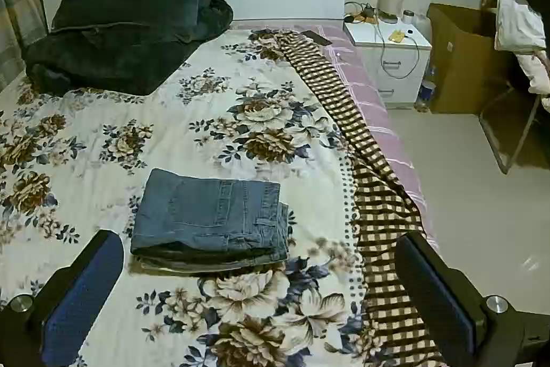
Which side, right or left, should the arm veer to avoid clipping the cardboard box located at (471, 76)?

Left.

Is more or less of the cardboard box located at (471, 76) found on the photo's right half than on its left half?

More.

